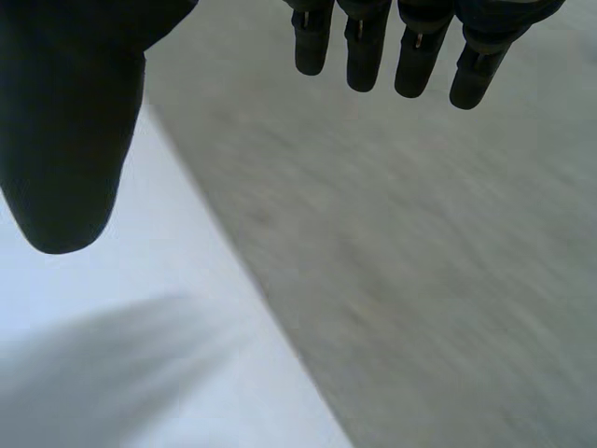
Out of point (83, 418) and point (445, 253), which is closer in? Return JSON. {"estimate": "point (83, 418)"}
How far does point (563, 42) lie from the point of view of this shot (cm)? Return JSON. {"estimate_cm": 47.5}
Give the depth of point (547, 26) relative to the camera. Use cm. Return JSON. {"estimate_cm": 48.1}
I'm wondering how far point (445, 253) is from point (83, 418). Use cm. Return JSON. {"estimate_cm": 45.0}
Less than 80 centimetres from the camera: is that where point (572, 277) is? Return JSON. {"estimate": true}
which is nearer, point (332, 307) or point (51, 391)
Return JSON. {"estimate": "point (51, 391)"}
